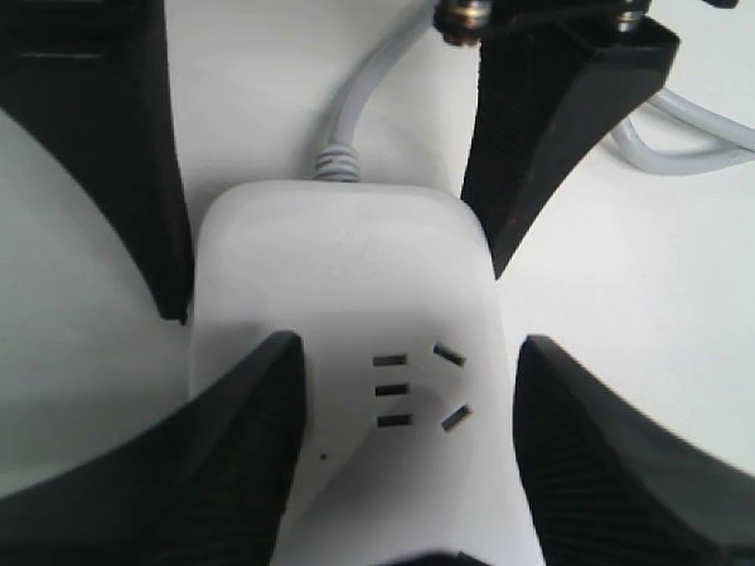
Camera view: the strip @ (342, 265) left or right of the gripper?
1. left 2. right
1

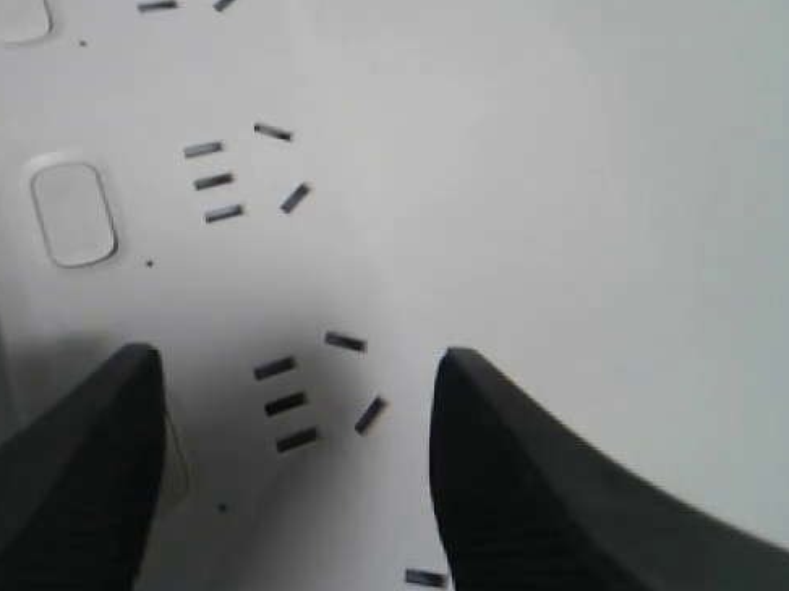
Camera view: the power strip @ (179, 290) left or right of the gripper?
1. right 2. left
2

